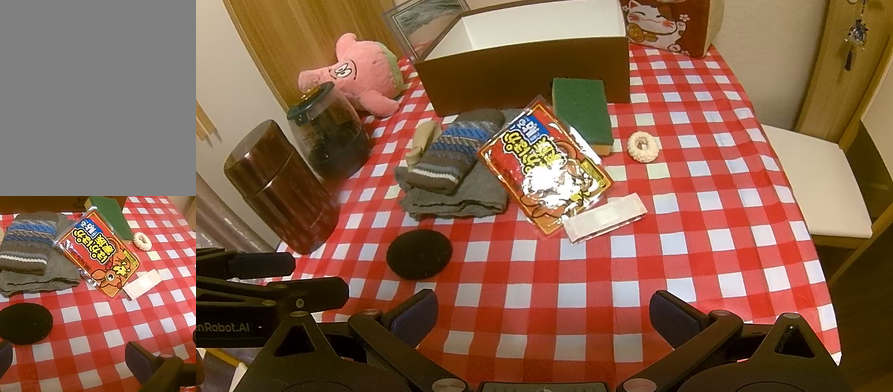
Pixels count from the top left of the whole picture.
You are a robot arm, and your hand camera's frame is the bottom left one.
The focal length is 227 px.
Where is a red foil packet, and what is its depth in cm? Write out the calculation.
Position in the image: (100, 251)
Opposite edges: (74, 224), (126, 285)
Size in the image = sqrt((126 - 74)^2 + (285 - 224)^2) = 80 px
Real size ≈ 14.7 cm
Depth = focal length * real size / size in the image = 227 * 14.7 / 80 = 41.7 cm
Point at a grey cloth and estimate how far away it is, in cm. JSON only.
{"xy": [46, 278], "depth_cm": 36.5}
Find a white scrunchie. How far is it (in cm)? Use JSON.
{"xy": [142, 241], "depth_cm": 46.9}
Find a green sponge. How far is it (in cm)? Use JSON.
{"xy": [111, 216], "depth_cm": 43.9}
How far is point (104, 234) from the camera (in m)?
0.408
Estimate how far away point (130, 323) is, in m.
0.362
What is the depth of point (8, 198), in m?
0.460
